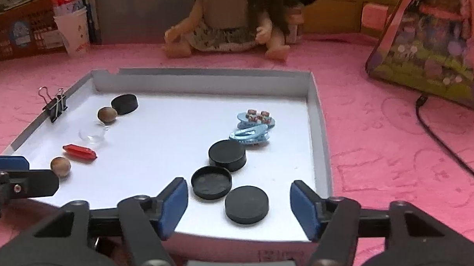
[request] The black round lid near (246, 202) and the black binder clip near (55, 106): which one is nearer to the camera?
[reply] the black round lid
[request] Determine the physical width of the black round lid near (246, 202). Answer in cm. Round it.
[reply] 3 cm
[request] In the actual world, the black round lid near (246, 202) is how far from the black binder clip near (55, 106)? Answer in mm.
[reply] 254 mm
